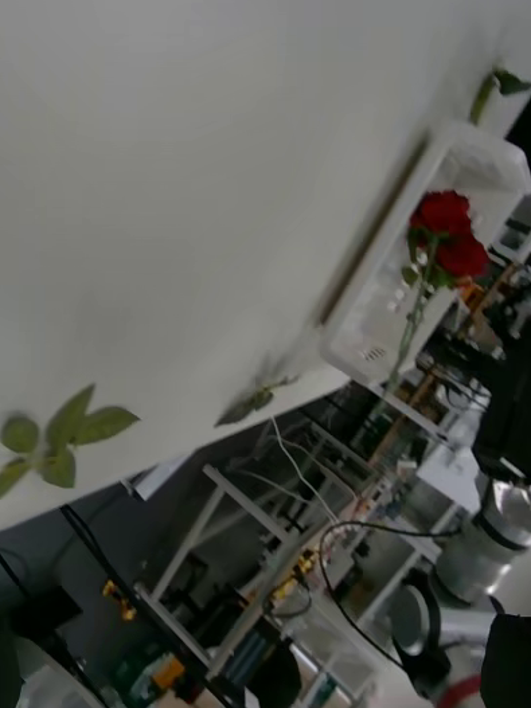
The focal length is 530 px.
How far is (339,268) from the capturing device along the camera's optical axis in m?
0.742

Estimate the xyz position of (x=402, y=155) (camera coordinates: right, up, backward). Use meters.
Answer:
(0.176, 0.256, -0.688)

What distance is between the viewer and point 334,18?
1.375 ft

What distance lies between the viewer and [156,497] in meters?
2.678

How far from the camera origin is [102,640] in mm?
3335

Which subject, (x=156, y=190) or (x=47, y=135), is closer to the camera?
(x=47, y=135)

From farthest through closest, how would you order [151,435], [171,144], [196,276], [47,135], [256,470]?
[256,470] → [151,435] → [196,276] → [171,144] → [47,135]

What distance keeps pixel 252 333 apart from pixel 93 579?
8.230 feet

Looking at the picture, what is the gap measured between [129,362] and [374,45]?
364 mm

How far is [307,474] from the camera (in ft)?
15.286

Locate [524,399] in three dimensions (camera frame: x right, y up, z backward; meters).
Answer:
(0.207, -0.037, -0.424)

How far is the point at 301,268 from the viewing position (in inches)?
25.27

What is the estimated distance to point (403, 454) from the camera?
10.093 feet

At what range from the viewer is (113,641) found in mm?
3538

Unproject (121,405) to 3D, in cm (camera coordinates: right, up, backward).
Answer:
(-13.7, -4.9, -49.7)

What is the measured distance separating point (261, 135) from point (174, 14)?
137 mm

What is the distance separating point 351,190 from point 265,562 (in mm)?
5160

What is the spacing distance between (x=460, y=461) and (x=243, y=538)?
229.9 cm

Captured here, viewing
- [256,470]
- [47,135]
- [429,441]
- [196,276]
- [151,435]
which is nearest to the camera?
[47,135]

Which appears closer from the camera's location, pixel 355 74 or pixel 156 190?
pixel 156 190

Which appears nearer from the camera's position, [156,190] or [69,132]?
[69,132]

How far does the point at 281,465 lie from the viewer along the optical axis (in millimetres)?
4028

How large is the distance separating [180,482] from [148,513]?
9.05 inches
